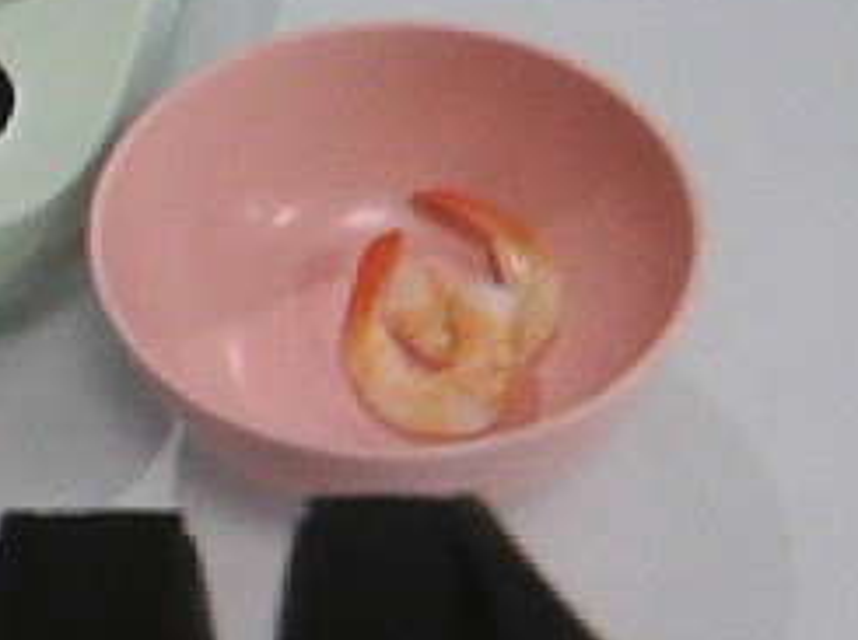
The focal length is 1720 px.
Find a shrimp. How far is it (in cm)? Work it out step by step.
Position in the image: (439, 340)
Opposite edges: (359, 270), (531, 363)
Apparent size = sqrt((531 - 359)^2 + (363 - 270)^2) = 196 px
Real size ≈ 4.8 cm
Depth = focal length * real size / apparent size = 1720 * 4.8 / 196 = 42.1 cm
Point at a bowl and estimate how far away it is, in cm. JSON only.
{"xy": [243, 197], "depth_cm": 41.2}
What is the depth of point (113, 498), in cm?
39.4
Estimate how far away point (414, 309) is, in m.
0.401
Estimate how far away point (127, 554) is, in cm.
10.3
